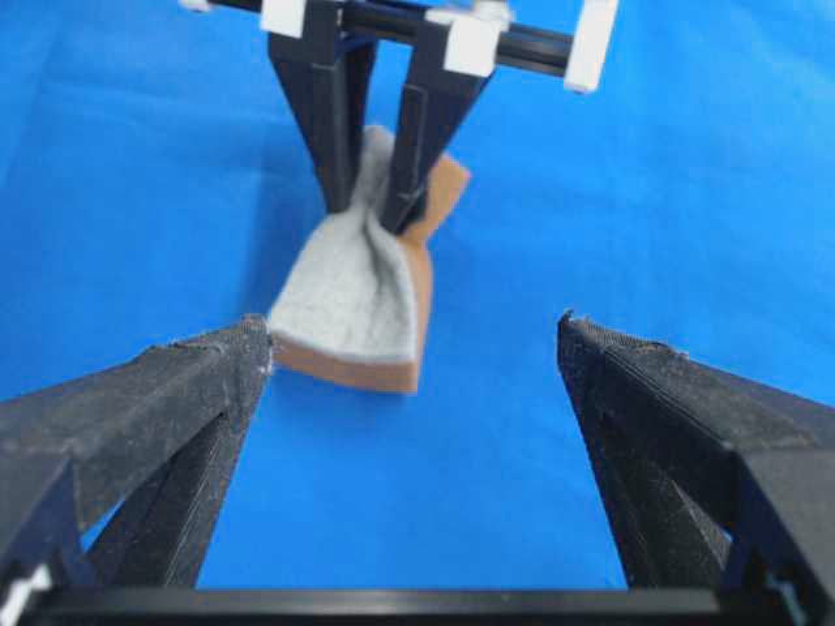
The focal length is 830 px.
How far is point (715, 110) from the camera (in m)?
0.40
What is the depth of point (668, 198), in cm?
37.5
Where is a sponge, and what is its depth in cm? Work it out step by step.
Location: (349, 316)
Edges: (306, 242), (432, 273)
Apparent span = √((432 - 306)² + (273 - 242)²) = 130 px
Real span ≈ 5.1 cm
Depth = focal length × real span / apparent span = 830 × 5.1 / 130 = 32.6 cm
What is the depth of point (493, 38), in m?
0.25
